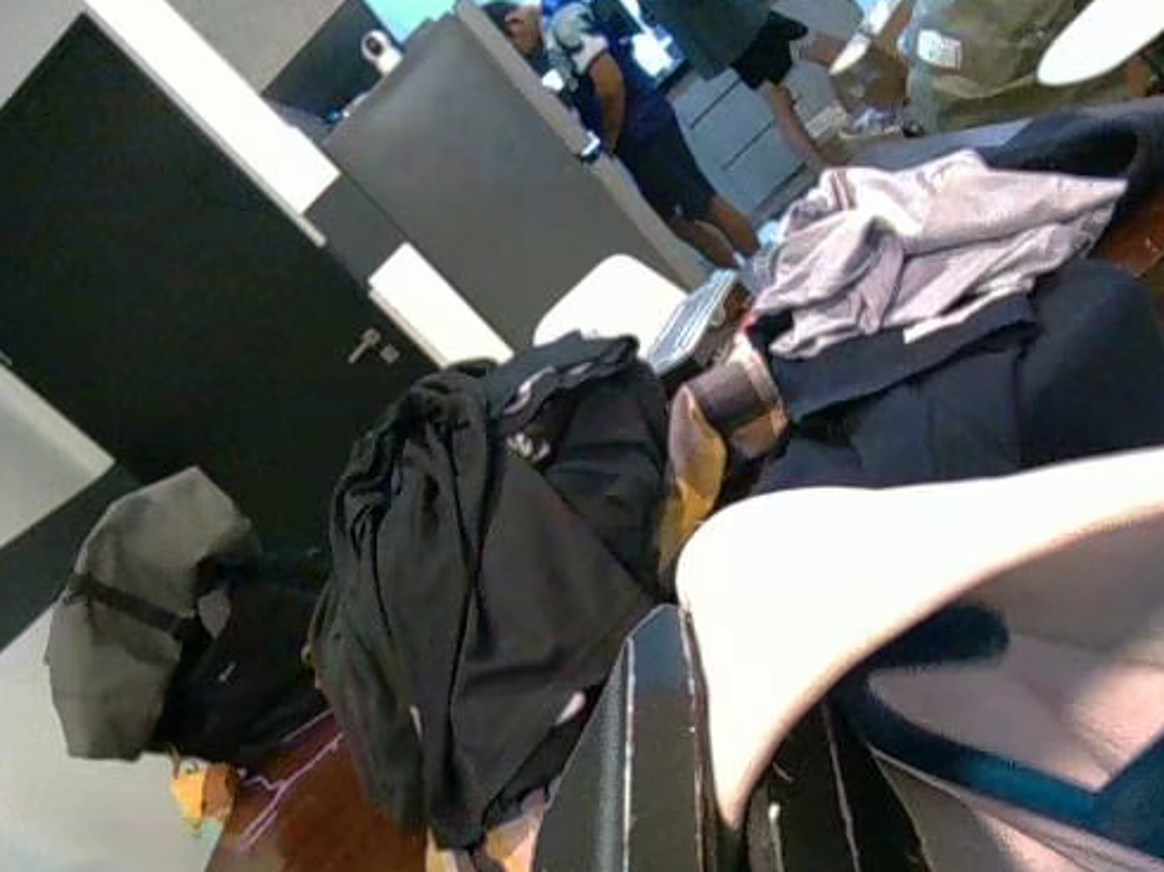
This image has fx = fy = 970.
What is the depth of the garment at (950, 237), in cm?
64.8
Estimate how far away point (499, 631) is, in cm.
60.9
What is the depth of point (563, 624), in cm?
60.1
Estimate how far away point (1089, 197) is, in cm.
56.9
